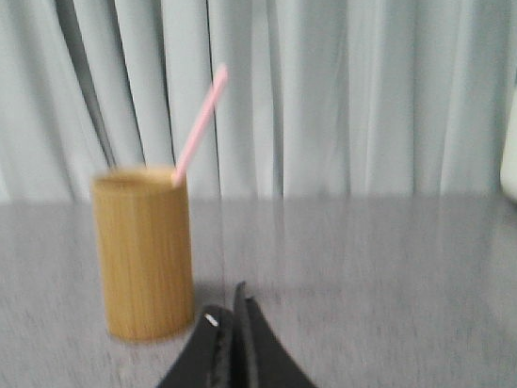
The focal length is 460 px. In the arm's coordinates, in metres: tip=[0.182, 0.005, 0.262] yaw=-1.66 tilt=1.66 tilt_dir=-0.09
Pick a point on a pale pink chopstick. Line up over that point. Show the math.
Pale pink chopstick: at (188, 147)
Spot straight below the gripper: below the image
Gap right in the image ≈ -0.031 m
Gap up in the image ≈ 0.273 m
Image right, in the arm's axes = (cos(yaw), sin(yaw)) = (cos(-1.66), sin(-1.66)) = (-0.089, -0.996)
Image up, in the arm's axes = (-sin(yaw), cos(yaw)) = (0.996, -0.089)
Move = gap right * image right + gap up * image up = -0.031 * (-0.089, -0.996) + 0.273 * (0.996, -0.089) = (0.275, 0.007) m
New position = tip + move = (0.182, 0.005) + (0.275, 0.007) = (0.457, 0.012) m
Distance to move = sqrt(0.275^2 + 0.007^2) = 0.275 m
Already lined up (within 0.02 m)? 0.275 >= 0.02, so no
